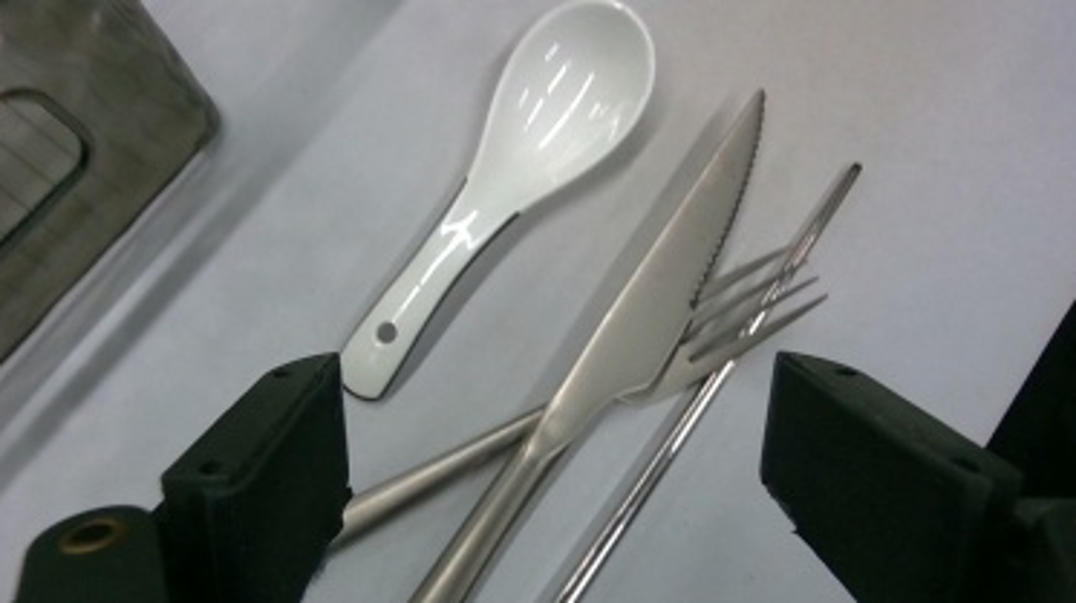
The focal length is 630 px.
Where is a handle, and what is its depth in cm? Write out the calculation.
Position in the image: (379, 347)
Edges: (350, 388), (491, 194)
Apparent span = sqrt((491 - 350)^2 + (388 - 194)^2) = 240 px
True span: about 7.0 cm
Distance = focal length * true span / apparent span = 630 * 7.0 / 240 = 18.4 cm
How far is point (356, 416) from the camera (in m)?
0.180
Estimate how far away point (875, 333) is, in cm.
18.7
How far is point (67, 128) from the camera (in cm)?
14.7
